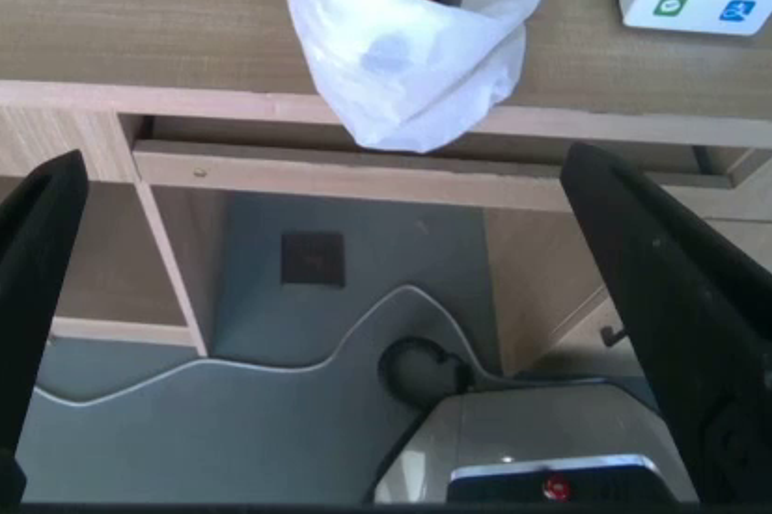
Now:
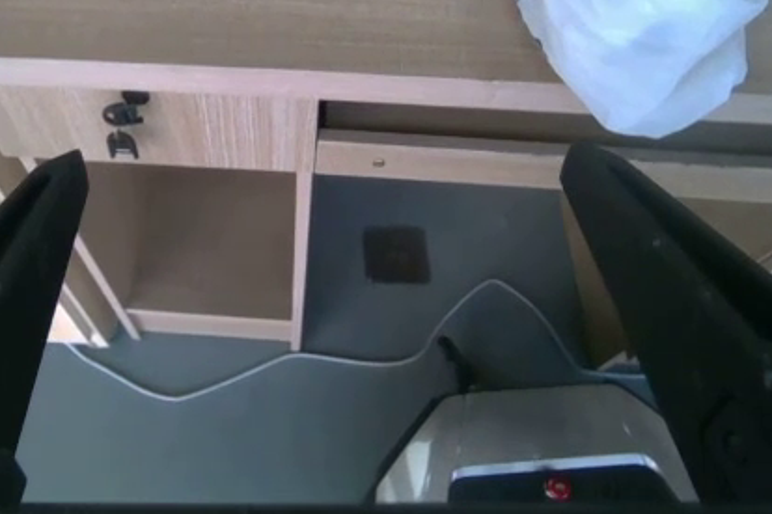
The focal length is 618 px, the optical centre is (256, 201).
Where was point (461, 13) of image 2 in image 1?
[255, 24]
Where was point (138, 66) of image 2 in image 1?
out of view
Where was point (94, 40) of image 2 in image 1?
out of view
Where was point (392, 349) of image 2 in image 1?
[299, 355]
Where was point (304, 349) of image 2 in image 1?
[212, 354]
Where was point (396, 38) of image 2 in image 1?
[182, 49]
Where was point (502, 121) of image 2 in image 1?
[315, 132]
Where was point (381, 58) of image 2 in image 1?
[162, 70]
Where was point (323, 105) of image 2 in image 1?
[127, 117]
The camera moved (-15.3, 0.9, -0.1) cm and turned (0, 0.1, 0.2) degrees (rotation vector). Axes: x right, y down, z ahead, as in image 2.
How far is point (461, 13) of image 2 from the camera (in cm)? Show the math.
Match in image 1: (255, 24)
Lens distortion: small
With the camera's turn undone = (255, 24) rotated by (0, -0.1, -0.2) degrees = (253, 24)
Shift in x = 253 - 461 = -208 px
Pixels from centre = 253 - 256 = -3 px
Depth = (focal length * move right - pixels from centre * move ahead) / shift = (618 * (-15.3) - (-3) * (-0.1)) / (-208) = (-9455.4 - 0.3) / (-208) = -9455.7 / (-208) = 45.5 cm
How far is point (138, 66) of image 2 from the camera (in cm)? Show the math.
Match in image 1: out of view, so can't triangulate
Depth by eye ≈ 42.7 cm
